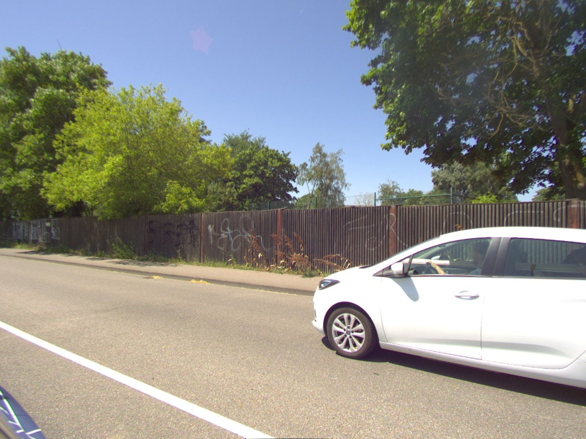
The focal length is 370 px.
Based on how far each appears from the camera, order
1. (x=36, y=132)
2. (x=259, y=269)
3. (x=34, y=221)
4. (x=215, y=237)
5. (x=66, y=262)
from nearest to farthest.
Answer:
(x=259, y=269) < (x=215, y=237) < (x=66, y=262) < (x=36, y=132) < (x=34, y=221)

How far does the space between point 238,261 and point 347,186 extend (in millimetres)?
67872

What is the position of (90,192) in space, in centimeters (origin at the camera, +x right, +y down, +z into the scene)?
(-860, -111, 1554)

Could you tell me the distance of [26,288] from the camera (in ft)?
31.6

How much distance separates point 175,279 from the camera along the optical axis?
11.6 metres

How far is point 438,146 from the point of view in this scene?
54.8ft

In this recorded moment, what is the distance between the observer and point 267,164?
68410 mm

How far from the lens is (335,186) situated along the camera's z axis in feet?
261

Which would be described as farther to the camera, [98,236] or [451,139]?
[98,236]

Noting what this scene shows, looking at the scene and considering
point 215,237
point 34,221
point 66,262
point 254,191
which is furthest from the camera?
point 254,191

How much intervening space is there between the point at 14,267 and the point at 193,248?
7740 mm

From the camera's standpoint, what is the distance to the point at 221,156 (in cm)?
1957

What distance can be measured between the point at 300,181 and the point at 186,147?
6173 centimetres

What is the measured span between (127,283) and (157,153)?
1031 centimetres

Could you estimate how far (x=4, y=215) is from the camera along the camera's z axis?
32.4 meters

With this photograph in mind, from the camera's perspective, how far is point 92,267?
1490cm

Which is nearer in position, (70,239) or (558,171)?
(558,171)

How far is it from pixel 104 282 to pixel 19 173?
15277 millimetres

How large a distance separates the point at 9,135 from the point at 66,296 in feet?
59.2

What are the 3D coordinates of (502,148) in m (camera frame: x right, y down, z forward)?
(8.95, -2.96, 15.58)

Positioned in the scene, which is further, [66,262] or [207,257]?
[66,262]

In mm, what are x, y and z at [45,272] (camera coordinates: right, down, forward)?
(-9247, 1915, 13680)

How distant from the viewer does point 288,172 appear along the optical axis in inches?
2730
